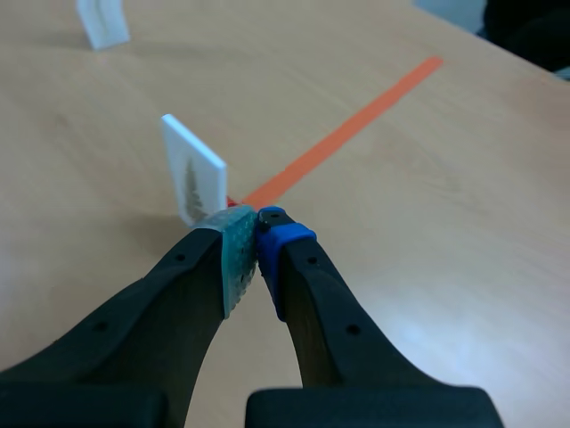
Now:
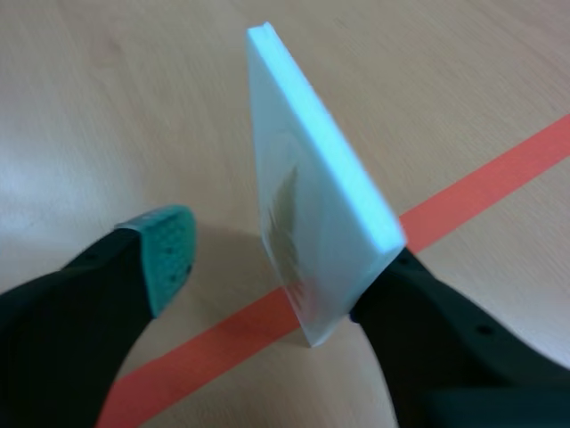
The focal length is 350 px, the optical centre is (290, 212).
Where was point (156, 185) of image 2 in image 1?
[112, 198]
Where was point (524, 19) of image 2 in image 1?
[313, 80]
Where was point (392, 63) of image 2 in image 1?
[242, 112]
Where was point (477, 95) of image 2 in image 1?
[290, 124]
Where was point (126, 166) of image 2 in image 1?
[89, 191]
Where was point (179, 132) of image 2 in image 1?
[119, 167]
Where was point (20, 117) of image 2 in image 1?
[3, 172]
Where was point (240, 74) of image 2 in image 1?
[151, 128]
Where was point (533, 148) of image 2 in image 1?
[320, 147]
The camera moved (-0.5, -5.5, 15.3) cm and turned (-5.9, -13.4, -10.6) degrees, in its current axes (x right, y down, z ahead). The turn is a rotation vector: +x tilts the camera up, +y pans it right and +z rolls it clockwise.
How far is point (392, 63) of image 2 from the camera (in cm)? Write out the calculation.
Same point in image 1: (242, 112)
Lens distortion: small
With the camera's turn undone = (242, 112) rotated by (5.9, 13.4, 10.6) degrees = (347, 72)
Disparity in x = 347 - 392 = -45 px
Pixels from centre = 347 - 290 = 57 px
Depth = (focal length * move right - pixels from centre * move ahead) / disparity = (350 * (-0.5) - 57 * 15.3) / (-45) = (-175 - 872.1) / (-45) = -1047.1 / (-45) = 23.3 cm
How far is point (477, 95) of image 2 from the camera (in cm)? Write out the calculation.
Same point in image 1: (290, 124)
Lens distortion: small
With the camera's turn undone = (290, 124) rotated by (5.9, 13.4, 10.6) degrees = (395, 90)
Disparity in x = 395 - 477 = -82 px
Pixels from centre = 395 - 290 = 105 px
Depth = (focal length * move right - pixels from centre * move ahead) / disparity = (350 * (-0.5) - 105 * 15.3) / (-82) = (-175 - 1606.5) / (-82) = -1781.5 / (-82) = 21.7 cm
